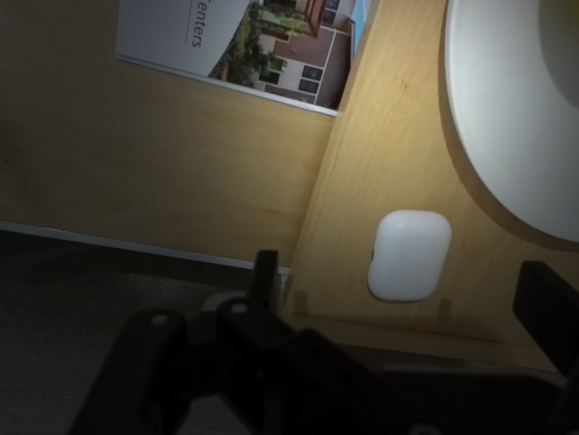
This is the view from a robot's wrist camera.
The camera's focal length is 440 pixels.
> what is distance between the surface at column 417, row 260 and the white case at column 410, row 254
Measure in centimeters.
0.6 cm
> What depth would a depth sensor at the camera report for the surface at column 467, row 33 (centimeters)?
21.0 cm
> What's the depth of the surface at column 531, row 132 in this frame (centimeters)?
23.3 cm
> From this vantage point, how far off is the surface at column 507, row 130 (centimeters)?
23.1 cm
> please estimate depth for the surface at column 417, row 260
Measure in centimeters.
25.3 cm
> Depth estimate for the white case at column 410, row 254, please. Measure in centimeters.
25.1 cm
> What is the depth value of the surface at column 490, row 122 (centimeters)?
22.8 cm
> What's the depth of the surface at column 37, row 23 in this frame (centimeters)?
23.6 cm
